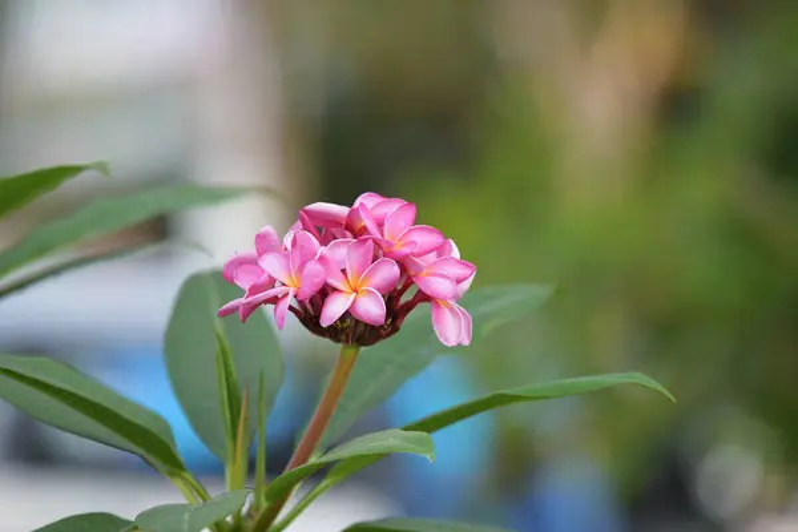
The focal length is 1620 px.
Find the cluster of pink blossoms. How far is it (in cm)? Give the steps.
Position in the image: (354, 273)
Edges: (224, 267), (471, 278)
Size in pixels = √((471 − 224)² + (278 − 267)²) = 247 px
Physical size ≈ 14.1 cm
Distance from the camera = focal length × physical size / size in pixels = 1620 × 14.1 / 247 = 92.5 cm
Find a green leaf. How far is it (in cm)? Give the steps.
Position in the image: (488, 404)
Edges: (299, 503), (651, 378)
Size in pixels = √((651 − 299)² + (503 − 378)²) = 374 px
Physical size ≈ 21.0 cm
Distance from the camera = focal length × physical size / size in pixels = 1620 × 21.0 / 374 = 91.0 cm
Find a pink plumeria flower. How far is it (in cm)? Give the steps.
Position in the image: (289, 277)
Edges: (248, 315), (314, 240)
Size in pixels = √((314 − 248)² + (315 − 240)²) = 100 px
Physical size ≈ 5.7 cm
Distance from the camera = focal length × physical size / size in pixels = 1620 × 5.7 / 100 = 92.3 cm
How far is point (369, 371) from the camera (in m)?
1.11
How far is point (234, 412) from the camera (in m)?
1.00
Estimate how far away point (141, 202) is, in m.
1.16
